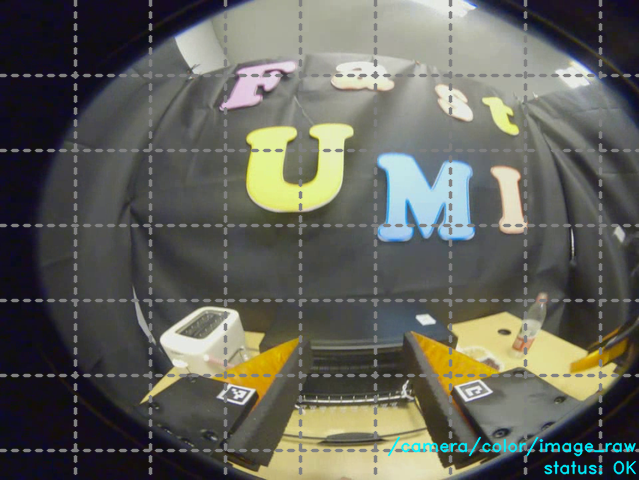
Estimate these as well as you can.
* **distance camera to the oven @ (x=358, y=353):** 29.6 centimetres
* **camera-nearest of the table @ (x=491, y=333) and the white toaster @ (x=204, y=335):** the white toaster
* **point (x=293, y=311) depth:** 45.8 centimetres
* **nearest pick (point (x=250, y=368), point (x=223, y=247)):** point (x=250, y=368)
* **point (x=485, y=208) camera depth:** 60.3 centimetres
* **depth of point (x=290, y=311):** 45.5 centimetres
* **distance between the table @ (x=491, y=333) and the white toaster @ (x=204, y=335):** 85.0 centimetres
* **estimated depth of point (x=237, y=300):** 64.0 centimetres
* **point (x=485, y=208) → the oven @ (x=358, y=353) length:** 71.9 centimetres
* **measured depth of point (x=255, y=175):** 61.5 centimetres
